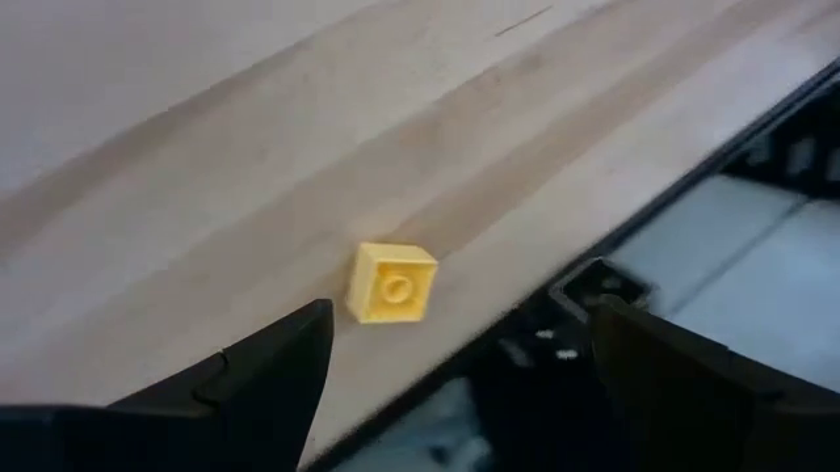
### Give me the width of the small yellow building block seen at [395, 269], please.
1.5 inches

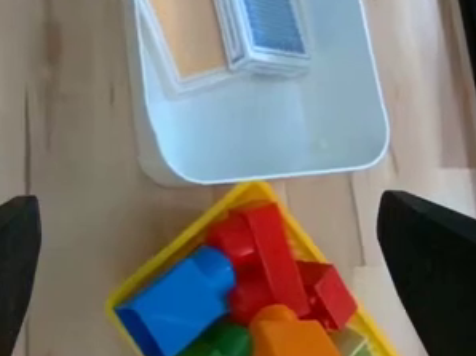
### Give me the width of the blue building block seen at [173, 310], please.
1.3 inches

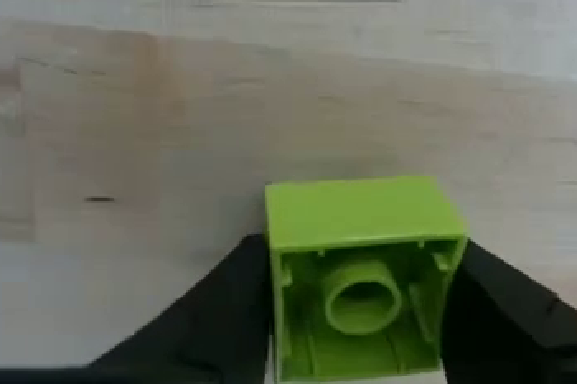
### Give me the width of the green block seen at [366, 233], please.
1.1 inches

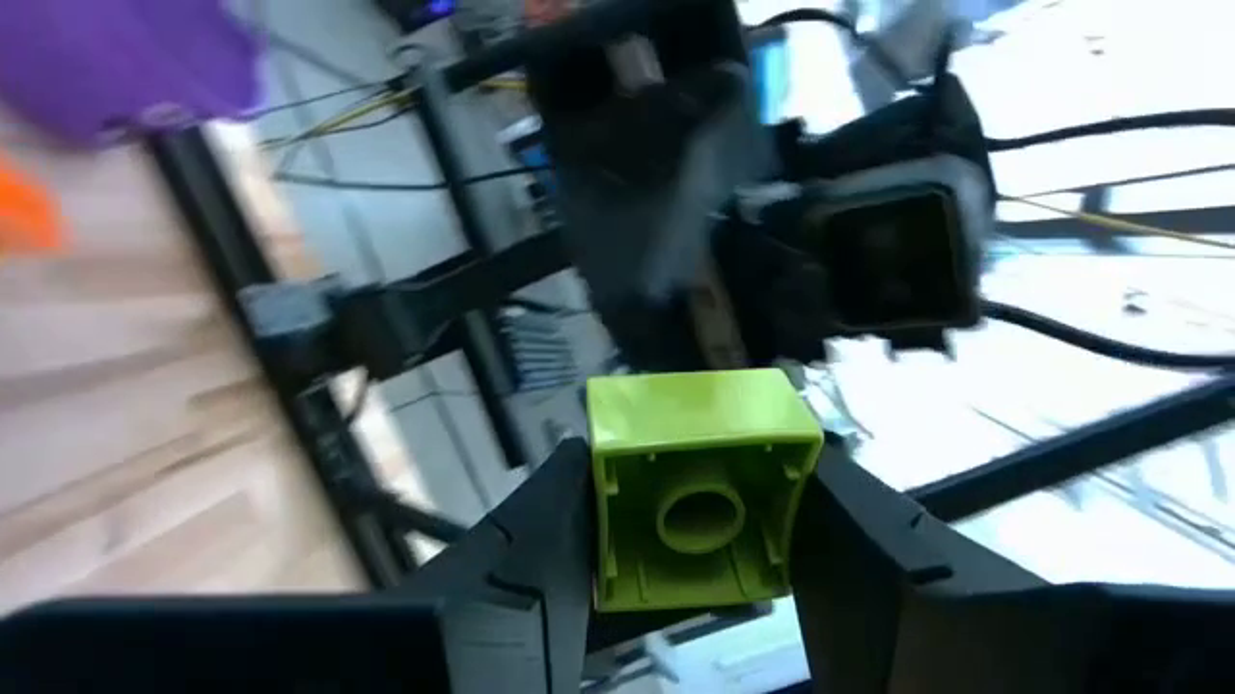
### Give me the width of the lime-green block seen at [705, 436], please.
1.1 inches

